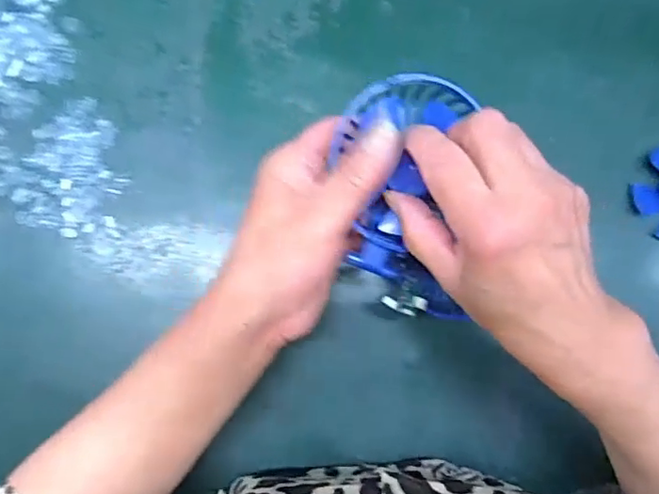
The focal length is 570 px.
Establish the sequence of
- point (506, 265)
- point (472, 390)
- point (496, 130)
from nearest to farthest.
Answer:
point (506, 265) < point (496, 130) < point (472, 390)

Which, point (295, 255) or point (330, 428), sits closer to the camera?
point (295, 255)

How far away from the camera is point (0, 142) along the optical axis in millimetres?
423

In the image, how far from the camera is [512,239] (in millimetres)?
242

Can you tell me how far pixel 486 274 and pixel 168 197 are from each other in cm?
25.6

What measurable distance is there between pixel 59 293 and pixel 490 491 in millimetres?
321

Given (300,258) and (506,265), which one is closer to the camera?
(506,265)

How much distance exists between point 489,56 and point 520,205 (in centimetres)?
22.4

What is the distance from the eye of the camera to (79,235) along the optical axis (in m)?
0.419

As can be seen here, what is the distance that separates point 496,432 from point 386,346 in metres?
0.106

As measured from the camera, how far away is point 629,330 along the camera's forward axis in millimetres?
269

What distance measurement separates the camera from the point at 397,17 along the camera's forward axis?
425 mm

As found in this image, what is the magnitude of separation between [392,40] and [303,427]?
0.959 feet

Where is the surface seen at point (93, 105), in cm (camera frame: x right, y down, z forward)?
(-16.1, -9.6, 42.3)

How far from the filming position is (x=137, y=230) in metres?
0.421

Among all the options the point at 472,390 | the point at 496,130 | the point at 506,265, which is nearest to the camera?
the point at 506,265

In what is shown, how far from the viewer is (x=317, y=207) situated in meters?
0.281

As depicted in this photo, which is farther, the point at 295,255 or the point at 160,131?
the point at 160,131

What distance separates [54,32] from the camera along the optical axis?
427 mm

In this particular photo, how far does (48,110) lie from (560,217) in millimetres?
351

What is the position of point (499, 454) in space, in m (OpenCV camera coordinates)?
(0.129, 0.157, 0.408)

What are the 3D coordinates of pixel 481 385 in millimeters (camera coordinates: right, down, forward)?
(117, 106, 417)

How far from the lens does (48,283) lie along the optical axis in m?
0.421
